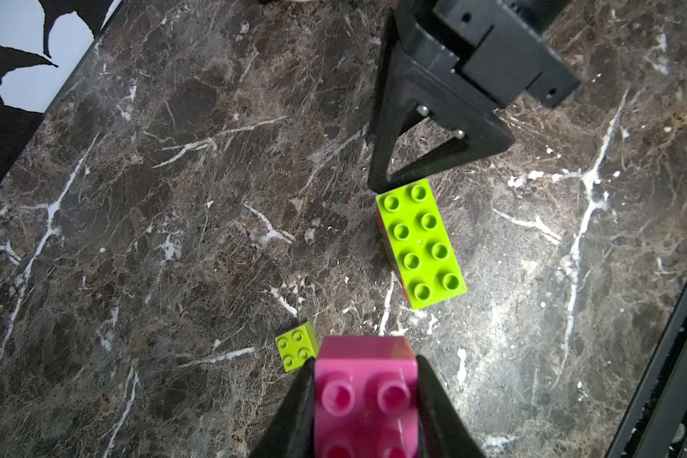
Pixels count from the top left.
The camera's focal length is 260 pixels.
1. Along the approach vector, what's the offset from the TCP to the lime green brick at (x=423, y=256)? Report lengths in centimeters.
5.9 cm.
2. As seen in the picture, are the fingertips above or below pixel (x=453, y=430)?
Above.
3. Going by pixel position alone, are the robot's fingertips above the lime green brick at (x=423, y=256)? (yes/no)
No.
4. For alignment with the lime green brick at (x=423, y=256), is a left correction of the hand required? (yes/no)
No.
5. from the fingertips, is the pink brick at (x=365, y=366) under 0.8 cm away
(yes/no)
No.
